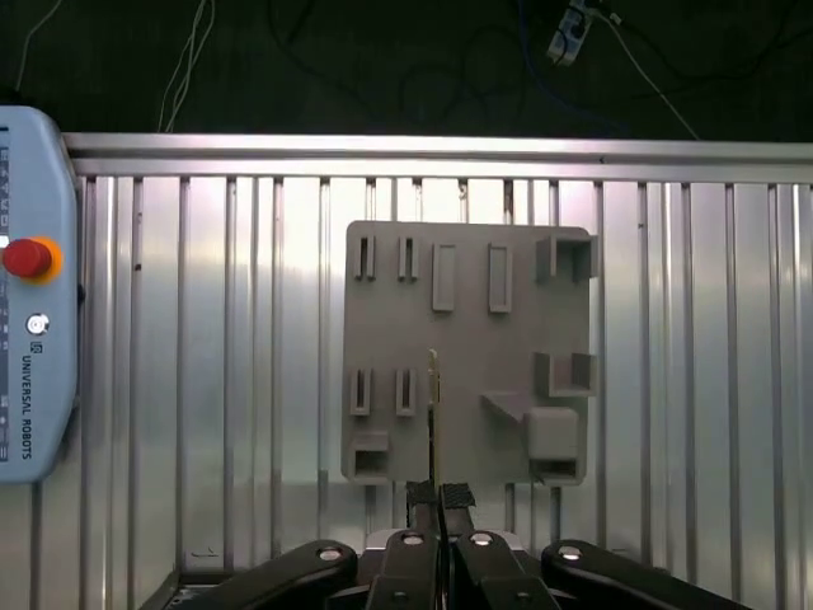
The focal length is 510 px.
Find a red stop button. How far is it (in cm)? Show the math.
Position in the image: (27, 257)
Edges: (27, 239), (27, 277)
Apparent span = 277 - 239 = 38 px
Physical span ~ 2.9 cm
Depth = focal length * physical span / apparent span = 510 * 2.9 / 38 = 38.9 cm
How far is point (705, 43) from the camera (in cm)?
132.3
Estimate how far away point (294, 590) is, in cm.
9.9
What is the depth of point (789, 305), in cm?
44.3
